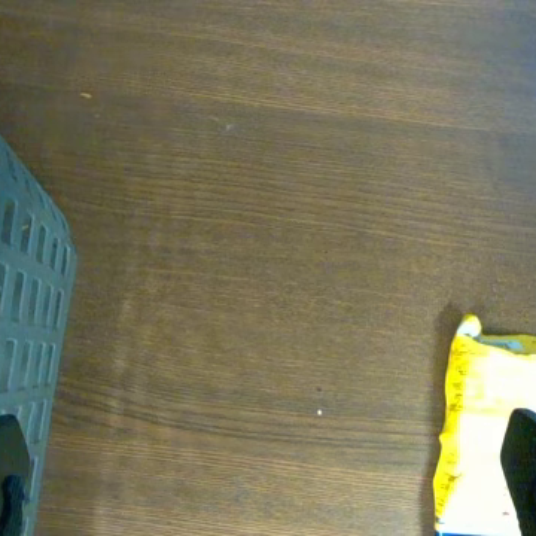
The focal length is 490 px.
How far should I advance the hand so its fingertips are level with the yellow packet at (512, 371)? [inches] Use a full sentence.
Only counting the approach direction, the yellow packet at (512, 371) is forward of the fingertip plane by 8.1in.
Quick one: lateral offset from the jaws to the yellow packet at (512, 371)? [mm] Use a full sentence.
The TCP must translate sideways to align with the yellow packet at (512, 371), by 176mm right.
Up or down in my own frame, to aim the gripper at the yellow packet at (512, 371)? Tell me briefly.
Move the gripper down.
